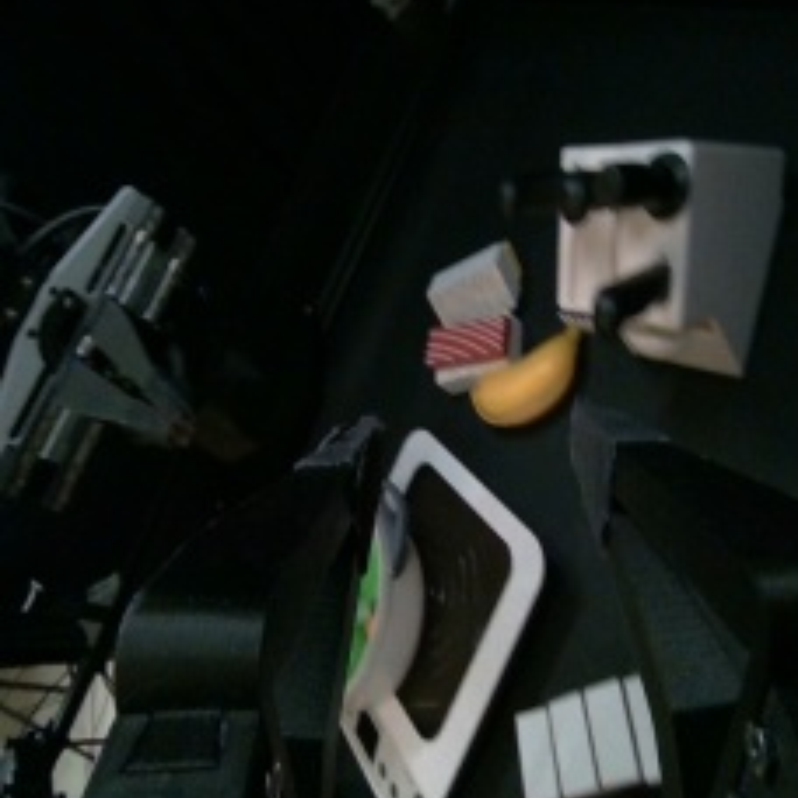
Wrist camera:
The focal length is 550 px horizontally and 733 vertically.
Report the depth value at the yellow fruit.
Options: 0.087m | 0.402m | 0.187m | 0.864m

0.402m

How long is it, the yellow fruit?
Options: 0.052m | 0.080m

0.080m

